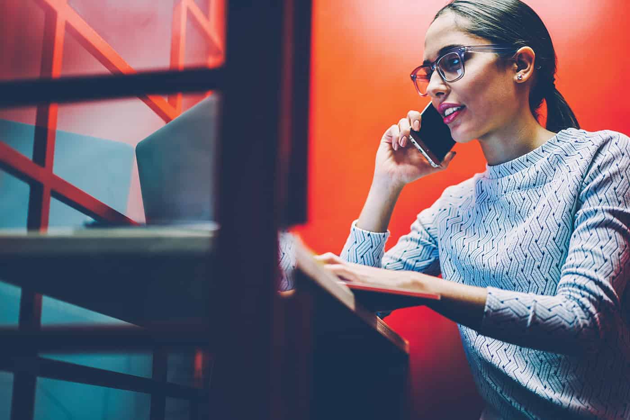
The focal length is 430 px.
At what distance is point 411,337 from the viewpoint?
1.51 m

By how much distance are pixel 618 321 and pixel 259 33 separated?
93 centimetres

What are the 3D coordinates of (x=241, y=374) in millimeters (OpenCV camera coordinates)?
(-54, 121, 313)

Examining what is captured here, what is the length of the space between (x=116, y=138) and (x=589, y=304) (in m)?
1.38

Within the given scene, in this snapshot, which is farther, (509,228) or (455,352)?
(455,352)

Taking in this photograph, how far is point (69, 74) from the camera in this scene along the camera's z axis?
4.25 ft

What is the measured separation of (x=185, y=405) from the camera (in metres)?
1.66

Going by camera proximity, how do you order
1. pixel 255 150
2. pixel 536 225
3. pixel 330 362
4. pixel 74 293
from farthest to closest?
1. pixel 536 225
2. pixel 330 362
3. pixel 74 293
4. pixel 255 150

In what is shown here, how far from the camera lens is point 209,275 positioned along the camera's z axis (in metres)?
0.33

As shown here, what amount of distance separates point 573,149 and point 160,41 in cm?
154

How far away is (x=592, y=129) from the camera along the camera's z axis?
1422 millimetres

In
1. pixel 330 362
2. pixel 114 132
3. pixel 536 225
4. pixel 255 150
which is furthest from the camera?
pixel 114 132

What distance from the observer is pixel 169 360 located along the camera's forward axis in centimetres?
176

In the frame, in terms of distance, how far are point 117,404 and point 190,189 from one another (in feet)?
2.65

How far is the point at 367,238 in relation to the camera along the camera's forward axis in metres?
1.17

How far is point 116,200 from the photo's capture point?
4.65 ft

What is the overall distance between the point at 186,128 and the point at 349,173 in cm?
64

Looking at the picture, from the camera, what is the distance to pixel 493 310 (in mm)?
713

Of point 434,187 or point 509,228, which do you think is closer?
point 509,228

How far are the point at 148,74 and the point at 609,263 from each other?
0.83 metres

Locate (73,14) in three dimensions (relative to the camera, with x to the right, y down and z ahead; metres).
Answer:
(-0.66, -0.53, 1.17)

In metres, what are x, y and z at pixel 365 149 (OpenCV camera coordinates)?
(0.19, -0.23, 1.60)

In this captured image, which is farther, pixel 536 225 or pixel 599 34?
pixel 599 34
